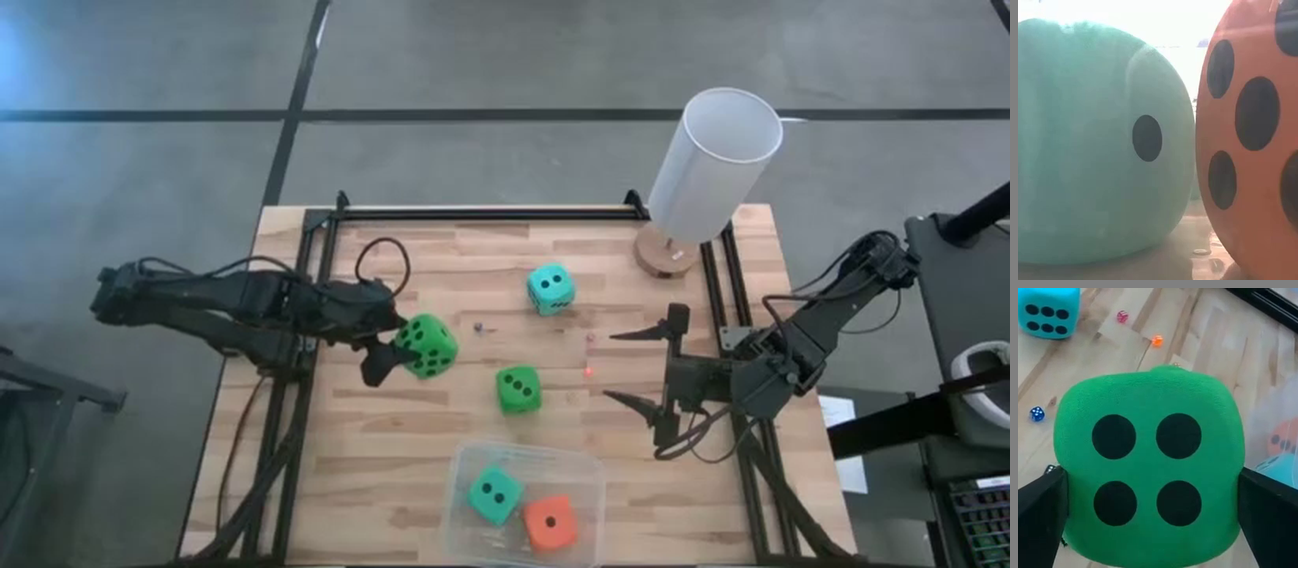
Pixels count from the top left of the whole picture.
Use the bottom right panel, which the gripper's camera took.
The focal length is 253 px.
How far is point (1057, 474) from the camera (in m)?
0.09
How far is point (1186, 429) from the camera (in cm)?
9.7
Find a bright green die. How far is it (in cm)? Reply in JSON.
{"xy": [1145, 467], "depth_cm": 9.7}
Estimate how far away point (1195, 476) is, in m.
0.10
